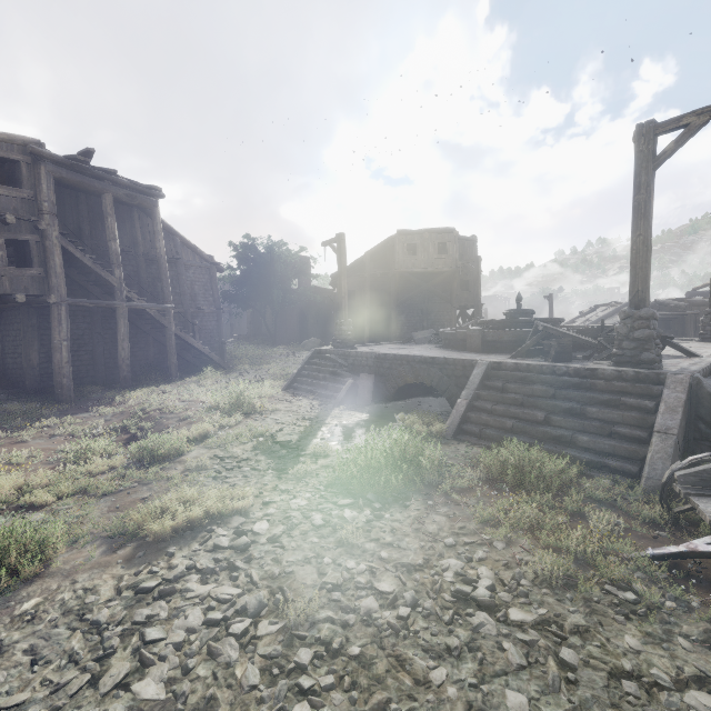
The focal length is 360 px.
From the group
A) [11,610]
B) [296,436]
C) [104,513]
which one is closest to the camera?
[11,610]

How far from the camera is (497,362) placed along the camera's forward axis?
868 centimetres

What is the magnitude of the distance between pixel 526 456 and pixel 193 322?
59.3 ft

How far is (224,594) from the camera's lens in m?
3.47

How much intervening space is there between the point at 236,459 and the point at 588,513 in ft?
19.6

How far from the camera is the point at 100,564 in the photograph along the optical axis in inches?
159

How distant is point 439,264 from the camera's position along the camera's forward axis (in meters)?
27.3

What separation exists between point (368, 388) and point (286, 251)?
27.3m

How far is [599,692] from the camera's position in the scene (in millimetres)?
2512

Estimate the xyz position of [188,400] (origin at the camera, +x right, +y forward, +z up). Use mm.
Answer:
(-6107, 12984, -1643)

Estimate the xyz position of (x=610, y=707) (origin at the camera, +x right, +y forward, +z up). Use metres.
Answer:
(1.73, 2.42, -2.39)

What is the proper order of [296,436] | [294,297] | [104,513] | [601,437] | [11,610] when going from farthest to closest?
[294,297] > [296,436] > [601,437] > [104,513] > [11,610]

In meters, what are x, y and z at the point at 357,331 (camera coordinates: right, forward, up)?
(0.16, 34.72, 2.33)

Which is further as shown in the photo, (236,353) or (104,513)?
(236,353)

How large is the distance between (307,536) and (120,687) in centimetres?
216

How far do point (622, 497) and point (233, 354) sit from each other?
23.5 m

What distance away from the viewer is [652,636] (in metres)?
2.94

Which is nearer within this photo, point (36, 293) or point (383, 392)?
point (383, 392)

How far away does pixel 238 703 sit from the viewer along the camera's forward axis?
251cm

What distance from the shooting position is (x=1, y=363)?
1574cm

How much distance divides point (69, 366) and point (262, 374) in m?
7.99

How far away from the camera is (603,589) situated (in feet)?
11.3

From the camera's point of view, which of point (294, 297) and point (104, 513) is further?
point (294, 297)
